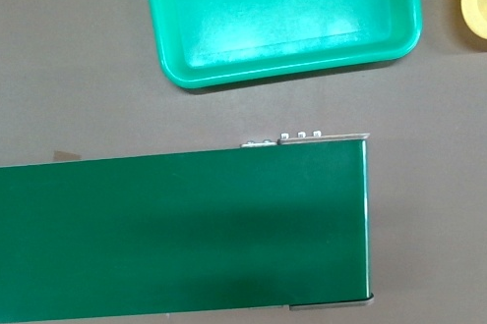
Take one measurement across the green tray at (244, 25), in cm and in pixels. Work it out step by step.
Actual span ≈ 25.2 cm
Opposite edges: (155, 29), (420, 29)
Apparent span = 420 − 155 = 265 px
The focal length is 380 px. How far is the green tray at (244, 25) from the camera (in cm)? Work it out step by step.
Distance from the camera = focal length × actual span ÷ apparent span = 380 × 25.2 ÷ 265 = 36.1 cm
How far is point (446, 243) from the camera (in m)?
0.42
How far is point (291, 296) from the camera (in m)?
0.36
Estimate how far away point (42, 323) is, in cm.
43.9
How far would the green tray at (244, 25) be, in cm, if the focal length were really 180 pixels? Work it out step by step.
Distance from the camera = focal length × actual span ÷ apparent span = 180 × 25.2 ÷ 265 = 17.1 cm
